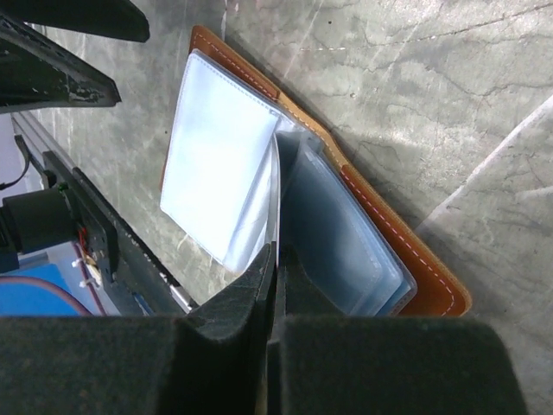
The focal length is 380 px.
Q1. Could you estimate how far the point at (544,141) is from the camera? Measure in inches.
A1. 3.5

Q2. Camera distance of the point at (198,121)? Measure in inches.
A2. 6.9

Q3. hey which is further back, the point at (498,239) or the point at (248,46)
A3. point at (248,46)

